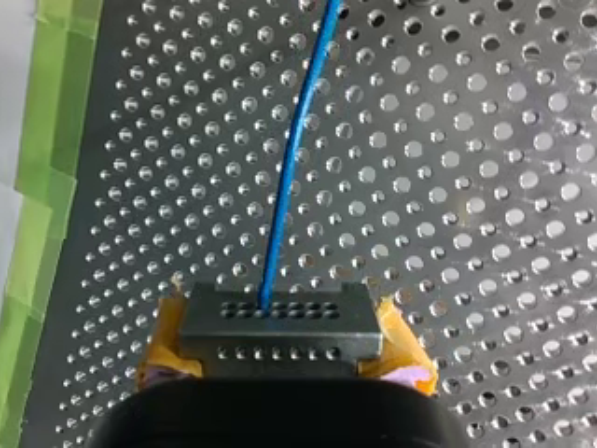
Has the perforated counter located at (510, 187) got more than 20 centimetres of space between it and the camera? Yes
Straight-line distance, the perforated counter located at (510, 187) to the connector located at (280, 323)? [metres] I get 0.211 metres.
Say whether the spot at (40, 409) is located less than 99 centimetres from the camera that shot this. Yes
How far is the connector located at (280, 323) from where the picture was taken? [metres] I'd say 0.123 metres.
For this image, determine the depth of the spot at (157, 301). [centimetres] Around 37.3 centimetres.
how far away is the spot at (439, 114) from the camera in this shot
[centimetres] Somewhere near 30.2 centimetres.
